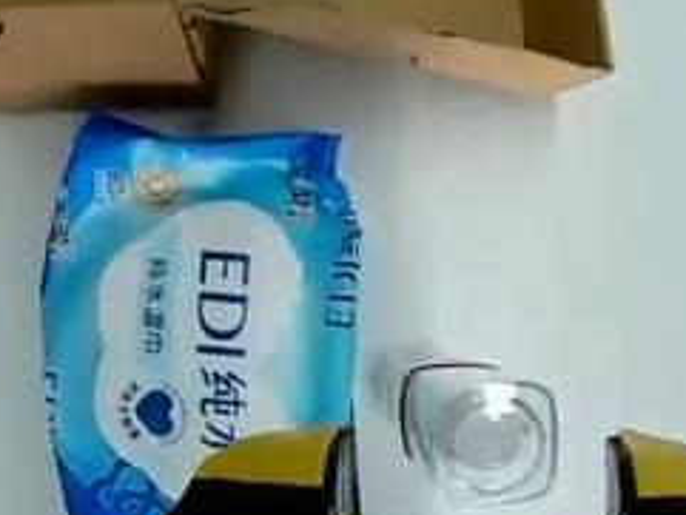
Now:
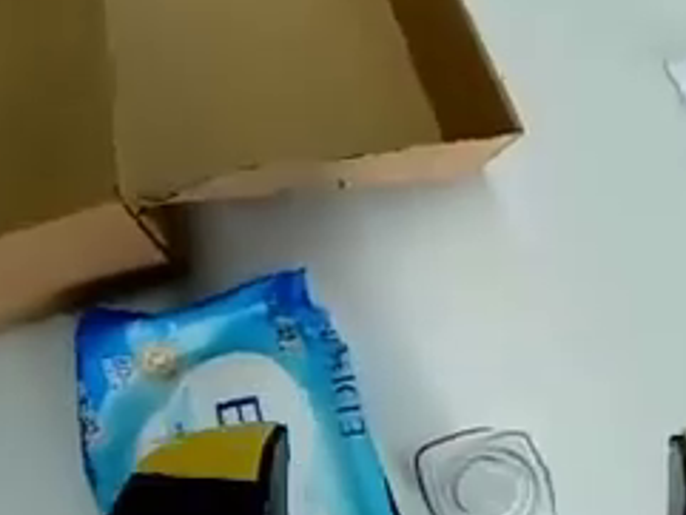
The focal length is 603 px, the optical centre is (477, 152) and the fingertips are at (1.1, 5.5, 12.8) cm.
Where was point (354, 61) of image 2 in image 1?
out of view
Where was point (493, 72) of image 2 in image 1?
[600, 1]
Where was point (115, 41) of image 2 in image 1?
out of view
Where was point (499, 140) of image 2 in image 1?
[587, 70]
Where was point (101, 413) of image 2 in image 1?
[75, 225]
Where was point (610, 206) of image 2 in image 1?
[665, 178]
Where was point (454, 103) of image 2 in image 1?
[546, 19]
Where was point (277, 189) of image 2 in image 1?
[341, 43]
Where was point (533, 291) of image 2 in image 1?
[565, 237]
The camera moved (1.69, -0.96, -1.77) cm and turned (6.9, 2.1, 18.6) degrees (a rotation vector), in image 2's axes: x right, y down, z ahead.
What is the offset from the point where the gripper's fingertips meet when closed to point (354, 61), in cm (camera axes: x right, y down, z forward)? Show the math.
Same point in image 1: out of view, so can't triangulate
Estimated depth ≈ 27.8 cm
Right of the camera ≈ -5.8 cm
Down from the camera ≈ -4.3 cm
Offset = (right, down, depth) - fingertips = (-5.8, -4.3, 27.8) - (1.1, 5.5, 12.8) = (-6.9, -9.8, 15.0) cm
Would closing now pinch that exact spot? no
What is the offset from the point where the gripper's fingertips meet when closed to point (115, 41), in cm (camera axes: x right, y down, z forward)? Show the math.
Same point in image 1: out of view, so can't triangulate
Estimated depth ≈ 19.2 cm
Right of the camera ≈ -13.5 cm
Down from the camera ≈ -4.1 cm
Offset = (right, down, depth) - fingertips = (-13.5, -4.1, 19.2) - (1.1, 5.5, 12.8) = (-14.6, -9.6, 6.4) cm
Would closing now pinch that exact spot? no
